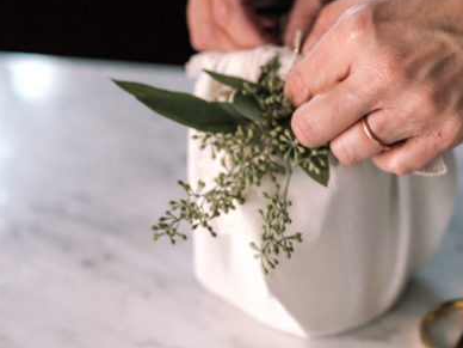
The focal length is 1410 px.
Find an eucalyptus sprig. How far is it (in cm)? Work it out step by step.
Position in the image: (239, 157)
Endpoints: (207, 71), (277, 262)
Apparent size = √((277 − 207)² + (262 − 71)²) = 203 px
Physical size ≈ 10.2 cm
Depth = focal length × physical size / apparent size = 1410 × 10.2 / 203 = 70.8 cm
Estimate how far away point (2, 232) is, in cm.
84.0
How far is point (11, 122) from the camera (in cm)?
94.7
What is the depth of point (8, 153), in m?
0.92
